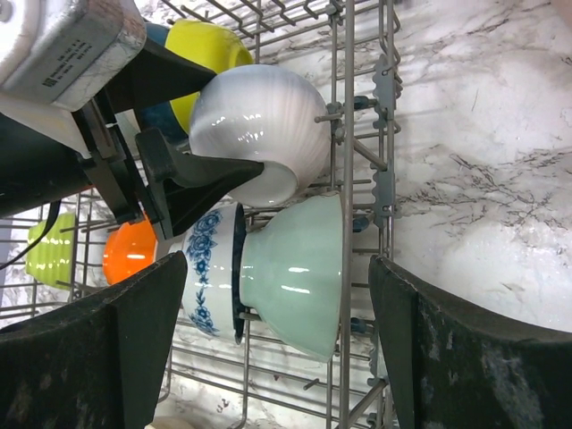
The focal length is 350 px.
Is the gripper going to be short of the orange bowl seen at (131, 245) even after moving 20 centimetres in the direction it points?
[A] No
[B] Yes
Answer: [A] No
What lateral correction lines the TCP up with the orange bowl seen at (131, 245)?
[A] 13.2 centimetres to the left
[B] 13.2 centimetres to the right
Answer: [A] 13.2 centimetres to the left
